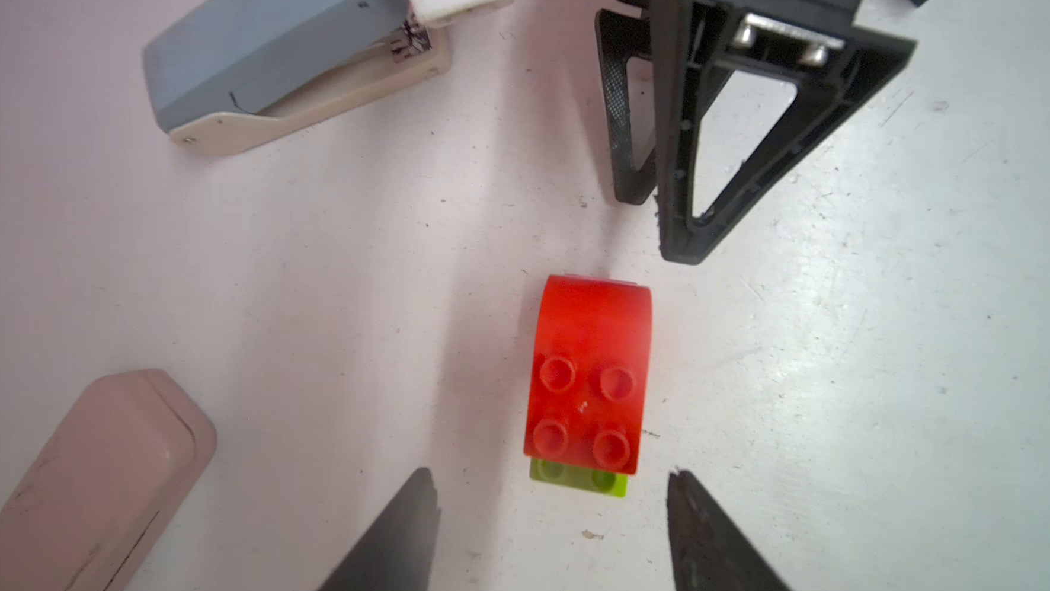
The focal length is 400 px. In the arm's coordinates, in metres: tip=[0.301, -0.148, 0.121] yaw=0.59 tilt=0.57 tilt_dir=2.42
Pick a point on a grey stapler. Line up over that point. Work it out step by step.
Grey stapler: at (272, 34)
Spot straight below the gripper: (555, 468)
Gap right in the picture ≈ -0.124 m
Gap up in the picture ≈ 0.151 m
Picture right, in the arm's axes = (cos(yaw), sin(yaw)) = (cos(0.59), sin(0.59)) = (0.831, 0.556)
Picture up, in the arm's axes = (-sin(yaw), cos(yaw)) = (-0.556, 0.831)
Move = gap right · picture right + gap up · picture up = -0.124 · (0.831, 0.556) + 0.151 · (-0.556, 0.831) = (-0.187, 0.057) m
New position = tip + move = (0.301, -0.148) + (-0.187, 0.057) = (0.114, -0.091) m
Distance to move = √((-0.187)² + 0.057²) = 0.195 m
Lined up before the move (within 0.02 m)? 0.195 ≥ 0.02, so no
